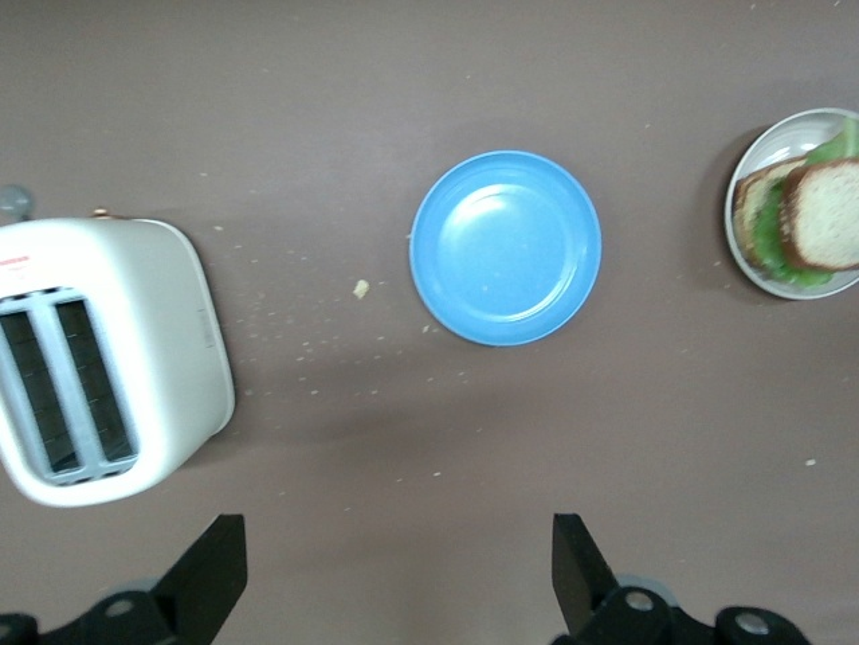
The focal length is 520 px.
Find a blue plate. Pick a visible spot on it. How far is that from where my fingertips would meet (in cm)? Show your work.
Where the fingertips would meet: at (401, 525), depth ~ 16.4 cm
Blue plate: at (505, 247), depth ~ 54.8 cm
Forward = object depth - fingertip depth = 54.8 - 16.4 = 38.4 cm
Right of the fingertips ~ 8.6 cm
Down from the fingertips ~ -14.7 cm
Total distance = sqrt(forward**2 + right**2 + down**2) = sqrt(38.4**2 + 8.6**2 + (-14.7)**2) = 42.0 cm
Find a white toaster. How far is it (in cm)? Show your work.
Location: (117, 382)
Opposite edges: (117, 219), (117, 497)
Size in the image = 497 - 219 = 278 px
Physical size ~ 22.2 cm
Depth = focal length * physical size / size in the image = 520 * 22.2 / 278 = 41.5 cm
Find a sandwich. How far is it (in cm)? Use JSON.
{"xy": [795, 204], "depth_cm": 49.8}
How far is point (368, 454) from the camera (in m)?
0.58
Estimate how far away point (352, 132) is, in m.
0.53
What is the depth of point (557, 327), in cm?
55.5
